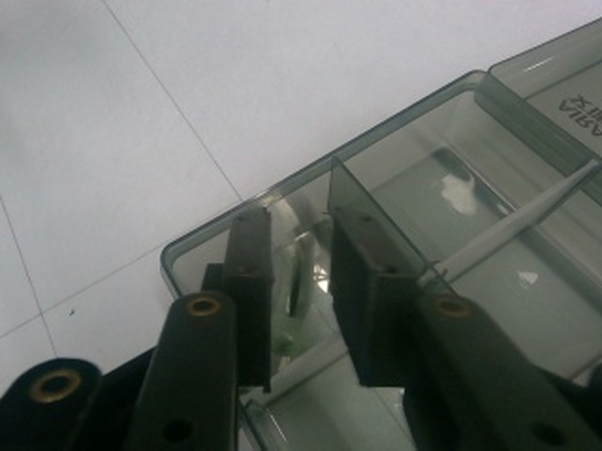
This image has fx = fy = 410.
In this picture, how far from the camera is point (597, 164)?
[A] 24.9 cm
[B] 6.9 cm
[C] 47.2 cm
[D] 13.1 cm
D
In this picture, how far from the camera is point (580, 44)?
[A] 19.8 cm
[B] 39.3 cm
A
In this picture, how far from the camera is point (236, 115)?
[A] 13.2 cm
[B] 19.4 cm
B
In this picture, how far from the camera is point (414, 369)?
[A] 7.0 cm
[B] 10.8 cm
A
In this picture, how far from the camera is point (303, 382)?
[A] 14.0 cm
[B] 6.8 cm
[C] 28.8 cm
A
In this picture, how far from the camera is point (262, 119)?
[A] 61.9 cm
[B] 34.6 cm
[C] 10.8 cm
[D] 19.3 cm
D
